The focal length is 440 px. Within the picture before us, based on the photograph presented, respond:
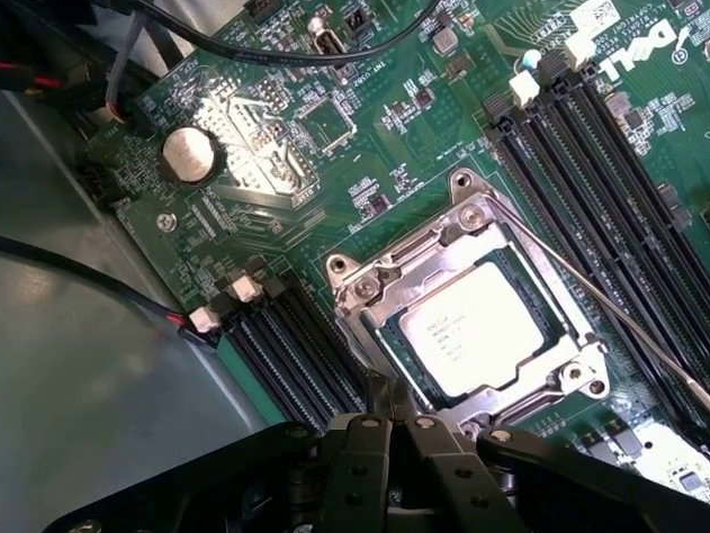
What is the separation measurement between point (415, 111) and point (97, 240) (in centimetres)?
12.9

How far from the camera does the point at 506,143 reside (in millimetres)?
153

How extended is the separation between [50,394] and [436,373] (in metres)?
0.15

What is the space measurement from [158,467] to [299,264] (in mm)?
99

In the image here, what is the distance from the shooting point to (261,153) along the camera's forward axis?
0.17 metres

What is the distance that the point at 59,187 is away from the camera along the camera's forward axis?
6.52 inches

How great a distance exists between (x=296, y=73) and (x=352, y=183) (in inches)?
1.76

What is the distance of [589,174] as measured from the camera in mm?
153

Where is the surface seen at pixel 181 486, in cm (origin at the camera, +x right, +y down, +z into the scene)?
(-3.3, 4.2, 8.3)

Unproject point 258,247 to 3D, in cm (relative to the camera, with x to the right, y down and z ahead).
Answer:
(-3.8, -0.7, 17.2)

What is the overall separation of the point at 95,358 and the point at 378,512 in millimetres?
141

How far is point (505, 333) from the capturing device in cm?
15.9

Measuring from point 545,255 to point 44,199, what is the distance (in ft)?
0.62

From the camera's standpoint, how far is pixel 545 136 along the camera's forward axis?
0.495 ft

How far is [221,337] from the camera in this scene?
6.81 inches

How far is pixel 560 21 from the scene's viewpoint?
15.0cm

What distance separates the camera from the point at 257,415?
0.18 metres

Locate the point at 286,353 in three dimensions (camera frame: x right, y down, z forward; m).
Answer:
(-0.027, 0.034, 0.173)
